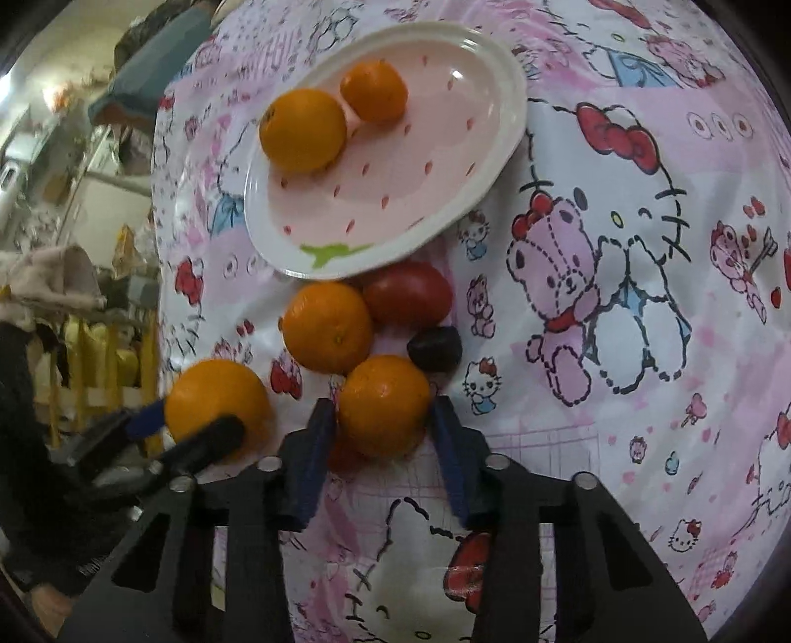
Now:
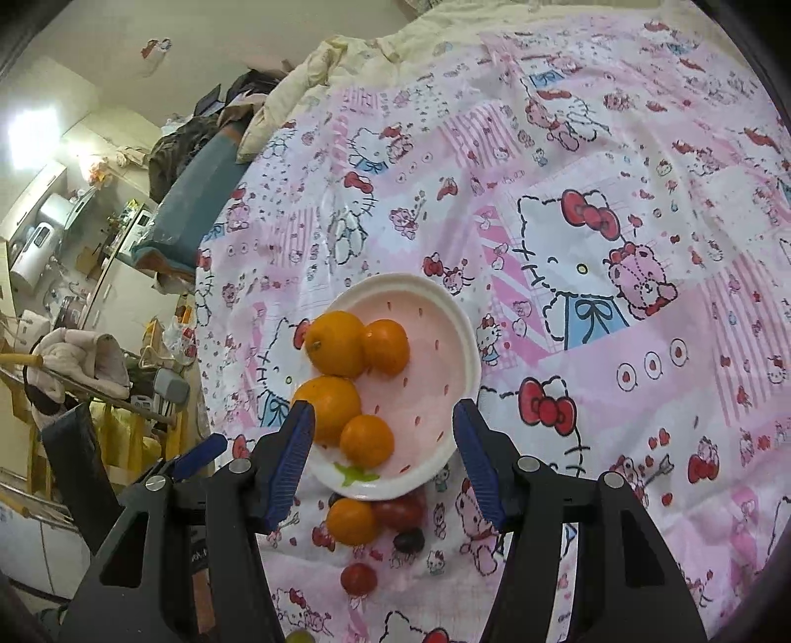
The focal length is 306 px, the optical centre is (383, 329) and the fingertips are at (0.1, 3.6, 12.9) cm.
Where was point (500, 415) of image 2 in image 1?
[554, 134]
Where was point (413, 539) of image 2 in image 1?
[442, 340]
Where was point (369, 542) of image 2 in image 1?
[359, 360]
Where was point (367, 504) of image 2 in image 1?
[351, 287]
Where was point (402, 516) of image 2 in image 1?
[415, 300]
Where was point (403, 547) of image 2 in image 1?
[420, 357]
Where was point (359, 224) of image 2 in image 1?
[348, 14]
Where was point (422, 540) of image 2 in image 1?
[458, 344]
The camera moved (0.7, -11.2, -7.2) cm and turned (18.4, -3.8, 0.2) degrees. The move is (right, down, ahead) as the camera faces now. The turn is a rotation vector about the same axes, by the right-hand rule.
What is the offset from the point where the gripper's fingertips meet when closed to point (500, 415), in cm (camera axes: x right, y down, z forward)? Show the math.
In image 1: (554, 134)
Lens distortion: too large to triangulate
Depth by eye ≈ 18.8 cm
Right of the camera ≈ 7.8 cm
Down from the camera ≈ 5.7 cm
From the fingertips = (right, down, depth) − fingertips = (7.8, 5.7, 18.8) − (0.1, 3.6, 12.9) = (7.7, 2.1, 5.9) cm
Would the fingertips close on that exact spot? no
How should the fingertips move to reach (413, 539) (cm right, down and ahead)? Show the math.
In image 1: (442, 340)
Lens distortion: too large to triangulate
Depth by eye ≈ 18.7 cm
Right of the camera ≈ 2.2 cm
Down from the camera ≈ 15.6 cm
From the fingertips = (right, down, depth) − fingertips = (2.2, 15.6, 18.7) − (0.1, 3.6, 12.9) = (2.1, 12.0, 5.8) cm
Would the fingertips close on that exact spot? no
